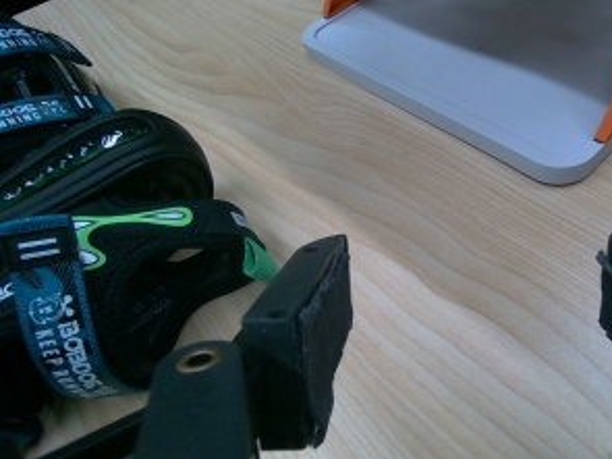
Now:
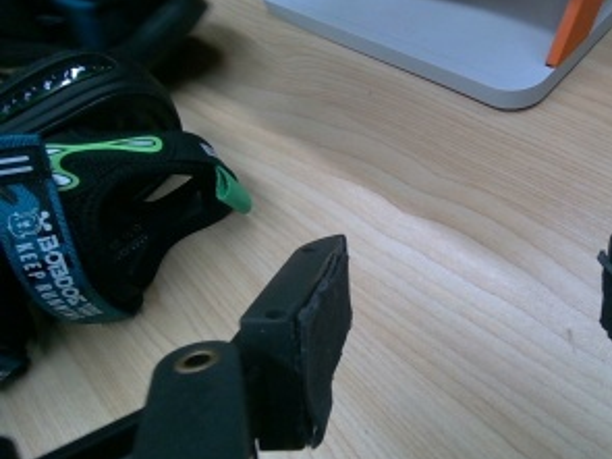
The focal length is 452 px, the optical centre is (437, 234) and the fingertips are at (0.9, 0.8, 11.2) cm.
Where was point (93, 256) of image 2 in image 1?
[112, 338]
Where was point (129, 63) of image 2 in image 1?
[167, 124]
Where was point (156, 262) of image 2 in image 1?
[176, 331]
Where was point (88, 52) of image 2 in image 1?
[125, 115]
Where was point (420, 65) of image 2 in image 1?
[462, 130]
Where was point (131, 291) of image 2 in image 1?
[147, 367]
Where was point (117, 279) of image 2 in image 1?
[134, 355]
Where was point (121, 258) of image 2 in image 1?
[142, 324]
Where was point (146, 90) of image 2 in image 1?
[182, 153]
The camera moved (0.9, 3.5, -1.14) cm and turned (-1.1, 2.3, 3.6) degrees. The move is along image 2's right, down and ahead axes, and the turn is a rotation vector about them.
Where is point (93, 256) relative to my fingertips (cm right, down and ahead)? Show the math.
Same point in image 1: (112, 338)
Lens distortion: small
With the camera's turn undone = (112, 338) rotated by (1.1, -2.3, -3.6) degrees = (92, 353)
Parallax in y = 353 - 256 = 97 px
Pixels from centre = 353 - 234 = 119 px
Depth = (focal length · move down - pixels from centre · move ahead) / parallax = (452 · 3.5 - 119 · (-1.14)) / 97 = (1582 - (-135.66)) / 97 = 1717.66 / 97 = 17.7 cm
Right of the camera ≈ -13.7 cm
Down from the camera ≈ 0.9 cm
From the fingertips = (right, down, depth) - fingertips = (-13.7, 0.9, 17.7) - (0.9, 0.8, 11.2) = (-14.6, 0.1, 6.5) cm
Is that point where the fingertips would close? no
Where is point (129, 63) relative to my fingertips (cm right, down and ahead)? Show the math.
Same point in image 1: (167, 124)
Lens distortion: small
With the camera's turn undone = (167, 124) rotated by (1.1, -2.3, -3.6) degrees = (134, 130)
Parallax in y = 130 - 63 = 67 px
Pixels from centre = 130 - 234 = -104 px
Depth = (focal length · move down - pixels from centre · move ahead) / parallax = (452 · 3.5 - (-104) · (-1.14)) / 67 = (1582 - 118.56) / 67 = 1463.44 / 67 = 21.8 cm
Right of the camera ≈ -15.1 cm
Down from the camera ≈ -8.3 cm
From the fingertips = (right, down, depth) - fingertips = (-15.1, -8.3, 21.8) - (0.9, 0.8, 11.2) = (-16.0, -9.1, 10.6) cm
Is that point where the fingertips would close? no
